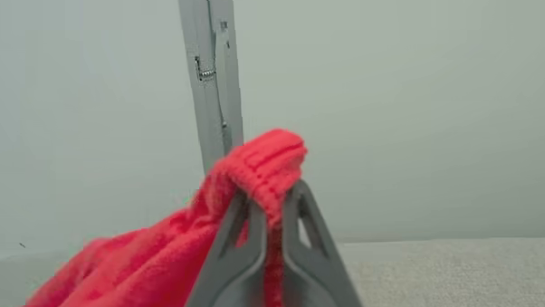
For the surface at x=43, y=167 and the surface at x=45, y=7, how much farther from the camera is the first in cm? Answer in a sentence.
Answer:
The additional distance from the camera to the surface at x=43, y=167, beyond the surface at x=45, y=7, is 11 centimetres.
the depth at the pale wall at x=492, y=38 in cm? Answer in a sentence.
Answer:
From the lens, the pale wall at x=492, y=38 is about 53 centimetres away.
Depth to the grey vertical post at x=207, y=19, please. (Unit: cm) Answer in a sentence.
Answer:
In camera coordinates, the grey vertical post at x=207, y=19 has a depth of 52 centimetres.
Farther one, the surface at x=352, y=234 or the surface at x=167, y=91? Answer in a sentence.
Answer:
Comparing how far the surface at x=352, y=234 and the surface at x=167, y=91 are from the camera, the farther is the surface at x=352, y=234.
Compute the depth of the surface at x=504, y=16 in camera coordinates. (Unit: cm) Answer in a sentence.
Answer:
The distance from the camera to the surface at x=504, y=16 comes out to 52 centimetres.
Looking at this photo, what's the depth of the surface at x=373, y=257 in cm? Answer in a sentence.
Answer:
The camera depth at the surface at x=373, y=257 is 37 centimetres.
